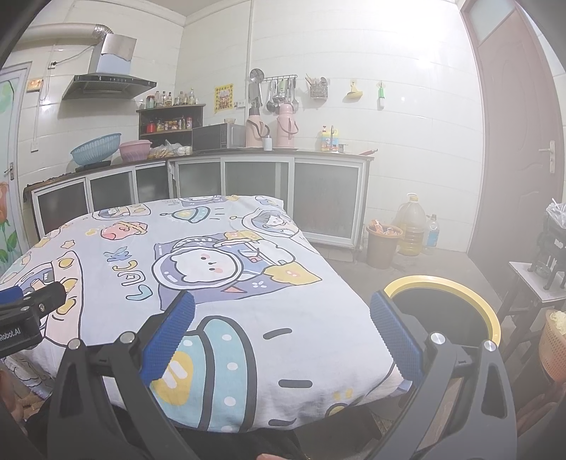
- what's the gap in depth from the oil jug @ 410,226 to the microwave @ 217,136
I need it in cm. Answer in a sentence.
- The depth of the microwave @ 217,136 exceeds that of the oil jug @ 410,226 by 24 cm.
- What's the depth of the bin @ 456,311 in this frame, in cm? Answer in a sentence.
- The range from the camera to the bin @ 456,311 is 35 cm.
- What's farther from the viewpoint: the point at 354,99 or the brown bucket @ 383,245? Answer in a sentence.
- Depth comparison of the point at 354,99 and the brown bucket @ 383,245: the farther is the point at 354,99.
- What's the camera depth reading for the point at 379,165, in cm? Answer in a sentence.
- Looking through the camera, the point at 379,165 is about 171 cm away.
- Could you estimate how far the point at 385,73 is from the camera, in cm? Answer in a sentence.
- The point at 385,73 appears at a camera distance of 140 cm.
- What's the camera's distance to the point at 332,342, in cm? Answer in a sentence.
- From where the picture was taken, the point at 332,342 is about 20 cm away.
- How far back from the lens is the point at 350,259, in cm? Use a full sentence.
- The camera's distance to the point at 350,259 comes out to 150 cm.
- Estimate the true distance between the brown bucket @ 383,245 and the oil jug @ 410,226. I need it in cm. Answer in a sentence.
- The brown bucket @ 383,245 and the oil jug @ 410,226 are 44 cm apart.
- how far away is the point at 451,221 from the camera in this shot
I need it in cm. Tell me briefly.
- The point at 451,221 sits 158 cm from the camera.
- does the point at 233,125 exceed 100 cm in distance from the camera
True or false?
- True.
